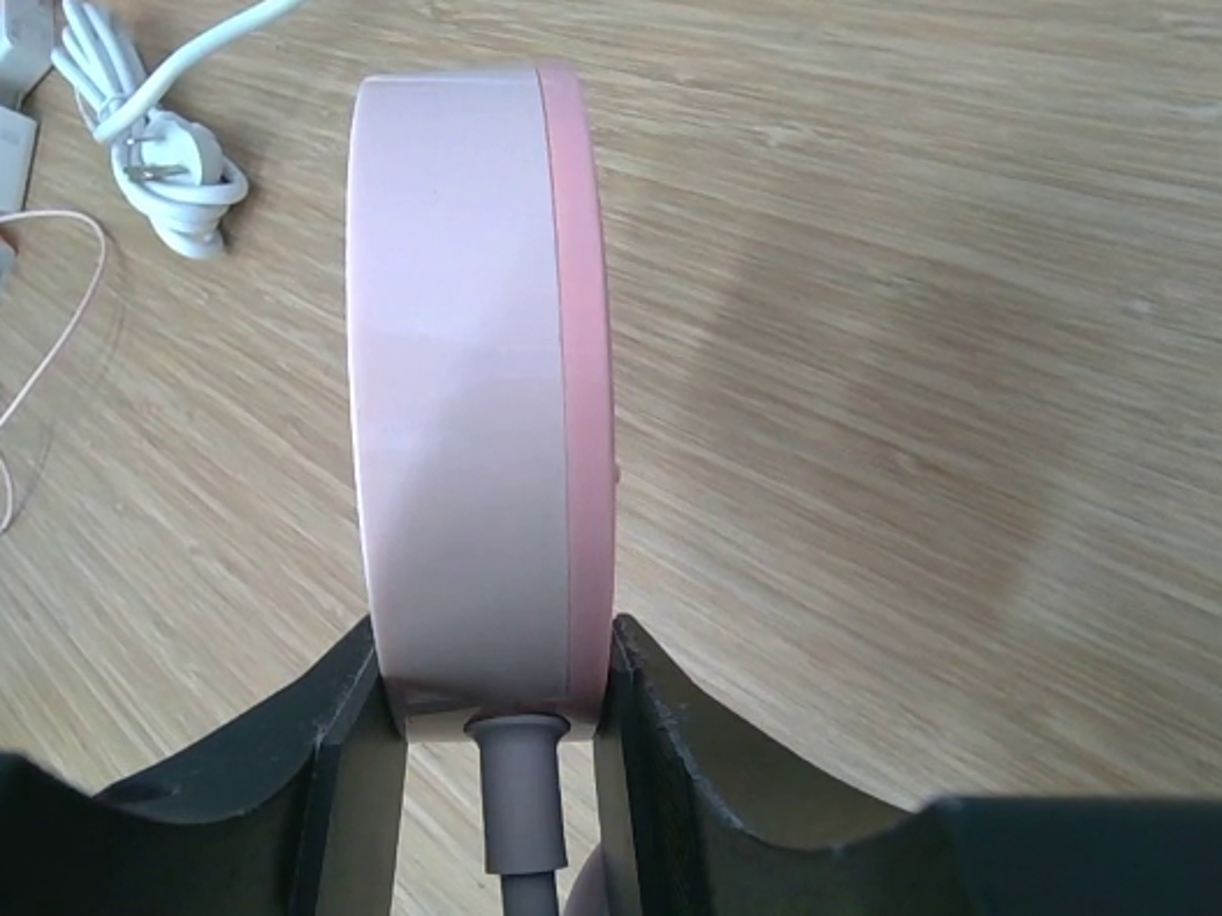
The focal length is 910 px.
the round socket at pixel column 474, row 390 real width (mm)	28
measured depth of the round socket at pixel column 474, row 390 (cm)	9.5
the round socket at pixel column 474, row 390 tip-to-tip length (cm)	7.7
